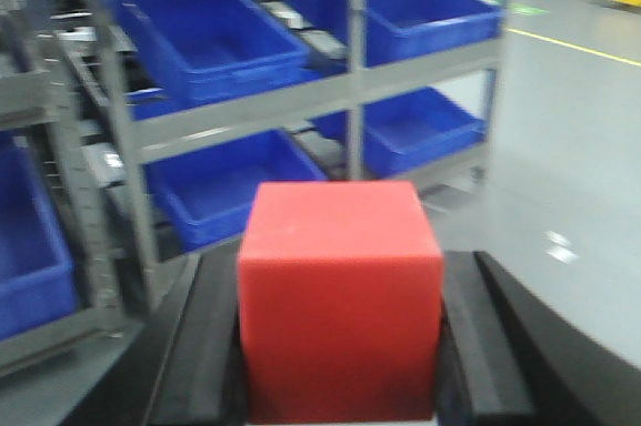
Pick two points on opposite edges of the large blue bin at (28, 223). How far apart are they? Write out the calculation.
Physical span ≈ 40.6 cm
Opposite edges: (28, 159), (28, 328)
Apparent span = 328 − 159 = 169 px
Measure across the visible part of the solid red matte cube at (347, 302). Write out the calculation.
Physical span ≈ 3.2 cm
Opposite edges: (240, 304), (440, 301)
Apparent span = √((440 − 240)² + (304 − 301)²) = 200 px
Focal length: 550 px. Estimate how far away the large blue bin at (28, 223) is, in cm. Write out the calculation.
Depth = focal length × physical span ÷ apparent span = 550 × 40.6 ÷ 169 = 132.1 cm
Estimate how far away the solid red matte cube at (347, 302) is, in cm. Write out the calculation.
Depth = focal length × physical span ÷ apparent span = 550 × 3.2 ÷ 200 = 8.8 cm
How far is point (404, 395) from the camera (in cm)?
9.6
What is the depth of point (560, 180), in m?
2.145
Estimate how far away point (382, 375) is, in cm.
9.3
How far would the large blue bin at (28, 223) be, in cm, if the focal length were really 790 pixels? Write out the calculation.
Depth = focal length × physical span ÷ apparent span = 790 × 40.6 ÷ 169 = 189.8 cm
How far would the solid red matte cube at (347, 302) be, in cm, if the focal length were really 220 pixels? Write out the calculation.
Depth = focal length × physical span ÷ apparent span = 220 × 3.2 ÷ 200 = 3.5 cm
